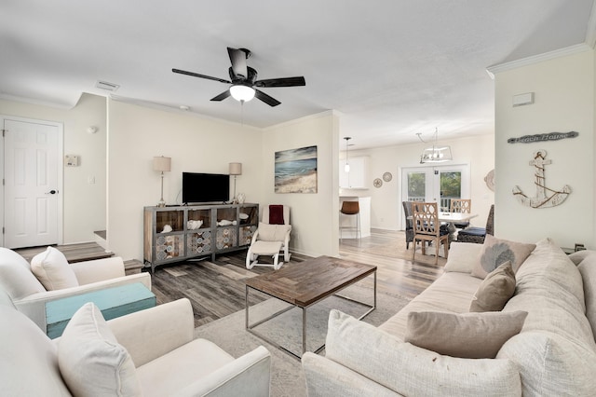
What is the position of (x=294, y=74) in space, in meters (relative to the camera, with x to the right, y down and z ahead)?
(-0.04, -1.47, 3.24)

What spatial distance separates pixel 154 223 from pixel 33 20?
258 centimetres

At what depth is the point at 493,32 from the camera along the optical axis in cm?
238

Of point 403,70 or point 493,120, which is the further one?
point 493,120

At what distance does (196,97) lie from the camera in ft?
13.2

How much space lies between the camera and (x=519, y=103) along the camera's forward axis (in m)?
2.92

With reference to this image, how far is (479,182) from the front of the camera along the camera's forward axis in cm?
680

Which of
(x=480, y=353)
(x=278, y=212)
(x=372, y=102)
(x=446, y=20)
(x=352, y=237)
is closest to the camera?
(x=480, y=353)

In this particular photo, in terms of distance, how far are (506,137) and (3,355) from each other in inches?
156

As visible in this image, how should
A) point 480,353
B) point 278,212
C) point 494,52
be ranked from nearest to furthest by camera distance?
1. point 480,353
2. point 494,52
3. point 278,212

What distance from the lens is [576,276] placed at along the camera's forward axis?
164 centimetres

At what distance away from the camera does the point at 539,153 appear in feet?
9.28

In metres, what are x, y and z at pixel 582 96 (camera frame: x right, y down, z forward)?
(2.74, -0.98, 2.63)

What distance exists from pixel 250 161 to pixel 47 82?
10.7ft

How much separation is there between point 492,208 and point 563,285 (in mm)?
3325

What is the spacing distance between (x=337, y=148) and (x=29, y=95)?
4856 millimetres

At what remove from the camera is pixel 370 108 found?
15.0ft

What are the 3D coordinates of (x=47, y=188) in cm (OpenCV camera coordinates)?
(-423, -17, 462)

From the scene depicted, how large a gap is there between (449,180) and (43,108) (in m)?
8.78

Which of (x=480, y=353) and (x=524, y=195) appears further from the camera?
(x=524, y=195)

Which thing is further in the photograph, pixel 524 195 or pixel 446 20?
pixel 524 195

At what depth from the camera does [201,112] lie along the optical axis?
4.79 m

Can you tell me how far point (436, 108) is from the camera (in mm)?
4566
